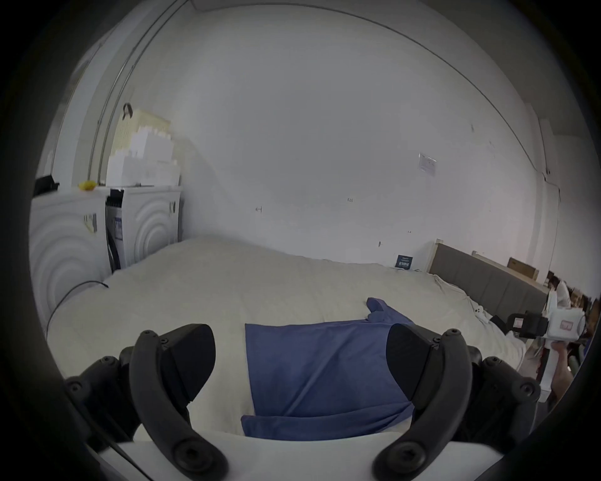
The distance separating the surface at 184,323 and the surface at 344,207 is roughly forty-eight inches.
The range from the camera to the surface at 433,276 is forty-nine inches.
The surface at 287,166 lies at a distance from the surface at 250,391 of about fifty inches.
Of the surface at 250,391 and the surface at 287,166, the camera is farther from the surface at 287,166.
